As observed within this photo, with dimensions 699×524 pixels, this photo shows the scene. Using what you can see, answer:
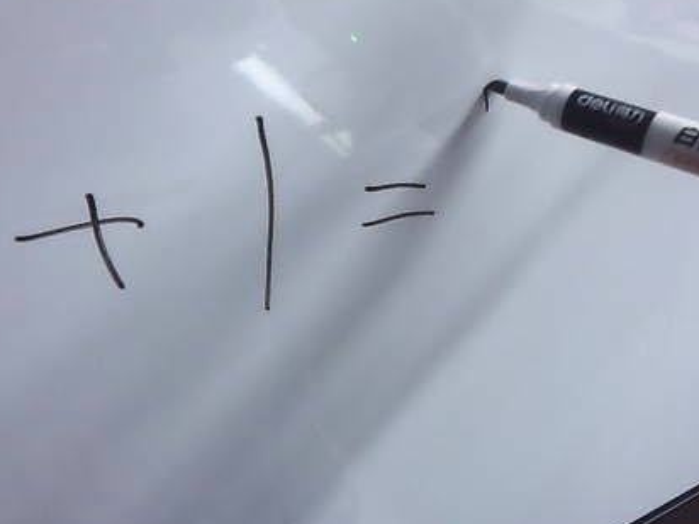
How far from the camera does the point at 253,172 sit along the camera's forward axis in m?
0.239

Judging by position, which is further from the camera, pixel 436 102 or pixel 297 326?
pixel 297 326

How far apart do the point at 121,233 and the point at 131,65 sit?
0.160 feet

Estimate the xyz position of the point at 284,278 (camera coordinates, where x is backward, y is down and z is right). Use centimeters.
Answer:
(-26.5, 0.6, -2.2)

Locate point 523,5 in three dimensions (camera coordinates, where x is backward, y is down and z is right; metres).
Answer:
(-0.255, -0.086, 0.058)

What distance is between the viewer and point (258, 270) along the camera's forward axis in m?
0.258

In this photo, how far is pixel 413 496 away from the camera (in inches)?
14.55

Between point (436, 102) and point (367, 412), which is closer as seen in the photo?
point (436, 102)

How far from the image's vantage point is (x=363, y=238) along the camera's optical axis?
0.272 meters

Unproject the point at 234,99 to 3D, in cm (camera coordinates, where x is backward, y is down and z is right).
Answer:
(-22.4, -4.6, -3.2)

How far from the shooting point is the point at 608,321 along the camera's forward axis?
0.376 meters

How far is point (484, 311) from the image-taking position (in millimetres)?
325

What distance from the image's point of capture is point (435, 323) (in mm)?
313

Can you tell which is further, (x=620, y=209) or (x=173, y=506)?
(x=620, y=209)

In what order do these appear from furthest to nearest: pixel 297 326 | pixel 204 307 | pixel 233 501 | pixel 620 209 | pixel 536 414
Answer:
1. pixel 536 414
2. pixel 620 209
3. pixel 233 501
4. pixel 297 326
5. pixel 204 307

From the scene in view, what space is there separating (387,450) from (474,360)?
56mm

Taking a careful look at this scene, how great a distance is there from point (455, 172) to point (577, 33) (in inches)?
2.60

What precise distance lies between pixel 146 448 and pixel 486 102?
0.553ft

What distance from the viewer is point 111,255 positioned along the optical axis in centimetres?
23.1

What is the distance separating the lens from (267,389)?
11.28 inches

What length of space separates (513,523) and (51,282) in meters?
0.309

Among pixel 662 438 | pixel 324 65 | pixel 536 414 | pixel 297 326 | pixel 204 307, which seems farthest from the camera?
pixel 662 438

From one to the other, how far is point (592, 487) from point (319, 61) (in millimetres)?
342
